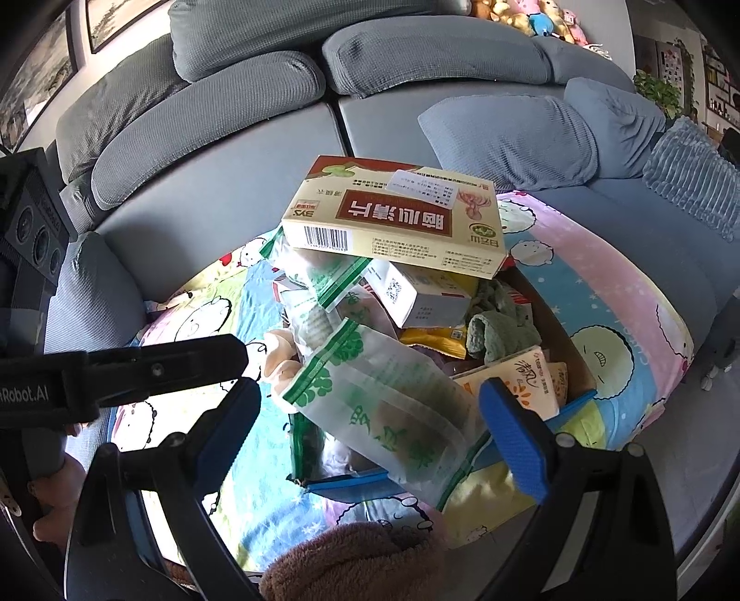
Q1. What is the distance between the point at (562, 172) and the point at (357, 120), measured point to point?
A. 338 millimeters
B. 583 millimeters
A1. B

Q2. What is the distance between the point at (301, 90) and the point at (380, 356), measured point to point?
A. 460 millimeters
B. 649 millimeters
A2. B

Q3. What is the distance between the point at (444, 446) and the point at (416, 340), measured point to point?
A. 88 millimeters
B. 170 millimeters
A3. A

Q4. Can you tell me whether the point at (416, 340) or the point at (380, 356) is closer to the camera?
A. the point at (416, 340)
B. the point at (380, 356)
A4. B

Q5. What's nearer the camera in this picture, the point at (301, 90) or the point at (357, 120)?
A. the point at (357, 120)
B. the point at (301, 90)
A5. B

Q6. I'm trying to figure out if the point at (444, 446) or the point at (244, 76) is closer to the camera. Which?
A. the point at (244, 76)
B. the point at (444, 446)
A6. B

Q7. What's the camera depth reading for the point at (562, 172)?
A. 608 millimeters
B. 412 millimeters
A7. A

